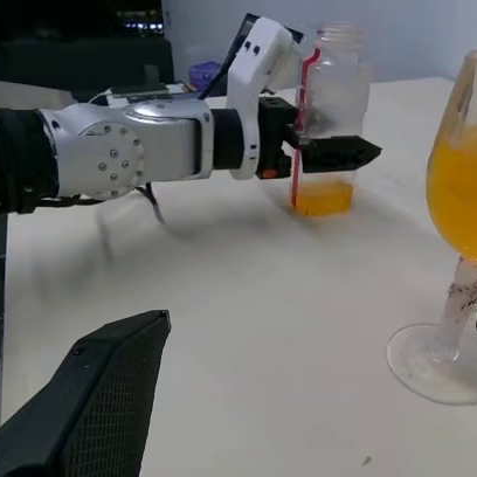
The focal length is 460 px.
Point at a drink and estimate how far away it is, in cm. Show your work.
Pixel: (322, 195)
Endpoints: (291, 198), (351, 198)
Size in the image = 351 − 291 = 60 px
Real size ≈ 5.6 cm
Depth = focal length × real size / size in the image = 460 × 5.6 / 60 = 42.9 cm
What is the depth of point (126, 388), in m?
0.08
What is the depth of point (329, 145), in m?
0.37
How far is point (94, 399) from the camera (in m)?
0.07
